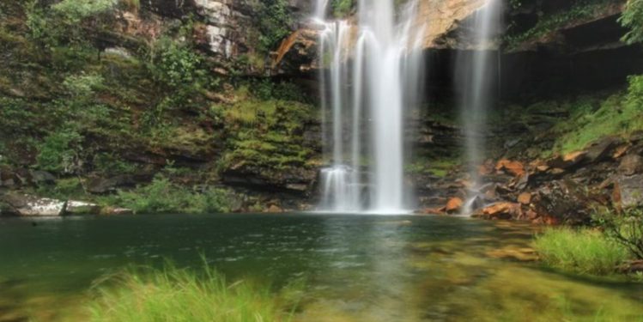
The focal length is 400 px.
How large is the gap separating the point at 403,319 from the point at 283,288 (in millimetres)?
2068

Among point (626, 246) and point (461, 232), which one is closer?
point (626, 246)

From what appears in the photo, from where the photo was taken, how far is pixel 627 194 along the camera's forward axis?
11.6m

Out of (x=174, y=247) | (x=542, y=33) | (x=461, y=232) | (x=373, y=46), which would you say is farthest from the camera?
(x=373, y=46)

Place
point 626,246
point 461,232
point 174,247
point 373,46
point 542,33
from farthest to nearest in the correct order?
point 373,46 > point 542,33 > point 461,232 > point 174,247 > point 626,246

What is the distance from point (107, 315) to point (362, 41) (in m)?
27.8

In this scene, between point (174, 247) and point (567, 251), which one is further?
point (174, 247)

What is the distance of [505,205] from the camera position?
16585 millimetres

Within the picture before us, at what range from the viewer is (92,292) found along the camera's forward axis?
5812 mm

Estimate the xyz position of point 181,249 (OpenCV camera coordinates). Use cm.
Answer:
(-348, 220, 998)

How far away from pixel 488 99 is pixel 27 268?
27.9 meters

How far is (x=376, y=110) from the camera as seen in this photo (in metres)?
28.4

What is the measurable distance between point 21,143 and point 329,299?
23.1 m

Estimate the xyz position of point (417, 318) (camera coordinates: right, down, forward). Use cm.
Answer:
(113, 185, 469)

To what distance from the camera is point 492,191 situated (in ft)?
68.5

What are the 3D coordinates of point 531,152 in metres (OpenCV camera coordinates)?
(12.38, -0.51, 23.58)

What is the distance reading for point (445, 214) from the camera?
2043 centimetres

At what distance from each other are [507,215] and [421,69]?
1371 cm

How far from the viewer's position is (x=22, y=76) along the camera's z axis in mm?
22925

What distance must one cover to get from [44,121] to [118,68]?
5.74 meters

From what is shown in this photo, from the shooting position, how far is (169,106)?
87.6 feet

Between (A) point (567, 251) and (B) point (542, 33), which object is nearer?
(A) point (567, 251)

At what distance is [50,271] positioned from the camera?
7.30 metres
